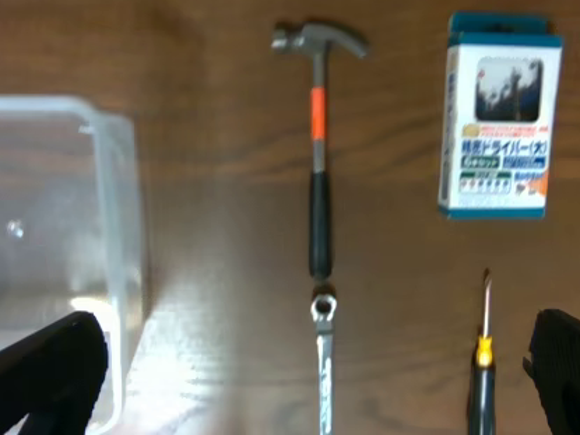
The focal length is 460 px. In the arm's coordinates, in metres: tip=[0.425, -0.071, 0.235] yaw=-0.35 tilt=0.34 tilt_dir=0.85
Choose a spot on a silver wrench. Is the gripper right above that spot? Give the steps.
Silver wrench: pixel (323, 304)
Where the gripper would land: (269, 190)
Gap right in the image: about 0.041 m
Gap up in the image: about -0.089 m
Image right, in the arm's axes = (cos(yaw), sin(yaw)) = (cos(-0.35), sin(-0.35)) = (0.939, -0.343)
Image up, in the arm's axes = (-sin(yaw), cos(yaw)) = (0.343, 0.939)
Move = gap right * image right + gap up * image up = 0.041 * (0.939, -0.343) + (-0.089) * (0.343, 0.939) = (0.008, -0.098) m
Goal = tip + move = (0.425, -0.071) + (0.008, -0.098) = (0.433, -0.169) m
Distance to move = sqrt(0.008^2 + (-0.098)^2) = 0.098 m
Lined up (within 0.02 m)? 0.098 >= 0.02, so no
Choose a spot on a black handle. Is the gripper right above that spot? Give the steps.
Black handle: pixel (320, 199)
Where the gripper would land: (269, 190)
Gap right in the image: about 0.037 m
Gap up in the image: about -0.006 m
Image right, in the arm's axes = (cos(yaw), sin(yaw)) = (cos(-0.35), sin(-0.35)) = (0.939, -0.343)
Image up, in the arm's axes = (-sin(yaw), cos(yaw)) = (0.343, 0.939)
Move = gap right * image right + gap up * image up = 0.037 * (0.939, -0.343) + (-0.006) * (0.343, 0.939) = (0.033, -0.018) m
Goal = tip + move = (0.425, -0.071) + (0.033, -0.018) = (0.458, -0.089) m
Distance to move = sqrt(0.033^2 + (-0.018)^2) = 0.038 m
Lined up (within 0.02 m)? 0.038 >= 0.02, so no
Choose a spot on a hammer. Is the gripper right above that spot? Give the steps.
Hammer: pixel (308, 41)
Where the gripper would land: (269, 190)
Gap right in the image: about 0.027 m
Gap up in the image: about 0.106 m
Image right, in the arm's axes = (cos(yaw), sin(yaw)) = (cos(-0.35), sin(-0.35)) = (0.939, -0.343)
Image up, in the arm's axes = (-sin(yaw), cos(yaw)) = (0.343, 0.939)
Move = gap right * image right + gap up * image up = 0.027 * (0.939, -0.343) + 0.106 * (0.343, 0.939) = (0.062, 0.090) m
Goal = tip + move = (0.425, -0.071) + (0.062, 0.090) = (0.487, 0.019) m
Distance to move = sqrt(0.062^2 + 0.090^2) = 0.109 m
Lined up (within 0.02 m)? 0.109 >= 0.02, so no
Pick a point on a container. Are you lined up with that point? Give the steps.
Container: pixel (3, 223)
Where the gripper would land: (269, 190)
Gap right in the image: about -0.189 m
Gap up in the image: about -0.021 m
Image right, in the arm's axes = (cos(yaw), sin(yaw)) = (cos(-0.35), sin(-0.35)) = (0.939, -0.343)
Image up, in the arm's axes = (-sin(yaw), cos(yaw)) = (0.343, 0.939)
Move = gap right * image right + gap up * image up = -0.189 * (0.939, -0.343) + (-0.021) * (0.343, 0.939) = (-0.185, 0.045) m
Goal = tip + move = (0.425, -0.071) + (-0.185, 0.045) = (0.240, -0.026) m
Distance to move = sqrt((-0.185)^2 + 0.045^2) = 0.190 m
Lined up (within 0.02 m)? 0.190 >= 0.02, so no
